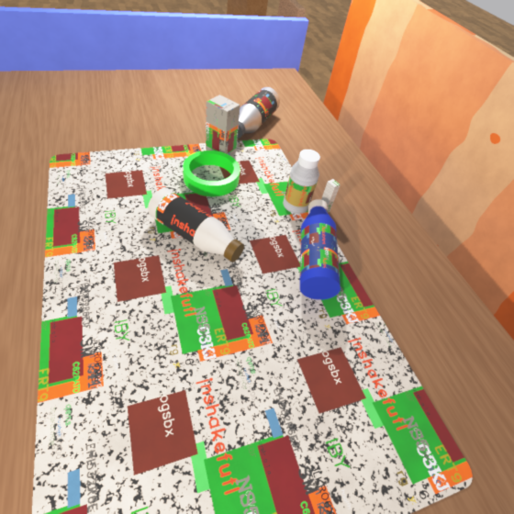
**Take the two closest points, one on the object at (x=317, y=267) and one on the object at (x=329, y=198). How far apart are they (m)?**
0.016

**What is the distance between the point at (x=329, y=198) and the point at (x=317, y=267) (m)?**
0.166

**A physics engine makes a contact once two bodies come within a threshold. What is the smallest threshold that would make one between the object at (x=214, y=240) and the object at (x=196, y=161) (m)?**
0.049

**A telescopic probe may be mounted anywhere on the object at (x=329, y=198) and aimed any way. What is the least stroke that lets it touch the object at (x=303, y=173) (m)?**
0.016

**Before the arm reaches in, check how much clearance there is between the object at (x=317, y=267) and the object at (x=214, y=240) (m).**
0.080

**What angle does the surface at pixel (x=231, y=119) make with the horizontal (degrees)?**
90

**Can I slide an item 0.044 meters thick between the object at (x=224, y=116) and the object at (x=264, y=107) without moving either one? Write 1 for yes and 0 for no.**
0

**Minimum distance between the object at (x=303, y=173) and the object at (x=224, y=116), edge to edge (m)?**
0.142

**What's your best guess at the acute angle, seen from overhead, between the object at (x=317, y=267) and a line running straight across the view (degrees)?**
84

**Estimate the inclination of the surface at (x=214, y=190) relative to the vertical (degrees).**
1

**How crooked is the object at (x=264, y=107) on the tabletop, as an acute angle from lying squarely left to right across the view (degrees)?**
64

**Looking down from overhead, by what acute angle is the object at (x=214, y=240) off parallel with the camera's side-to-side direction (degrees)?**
36

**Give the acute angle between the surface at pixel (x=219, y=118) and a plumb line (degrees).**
0

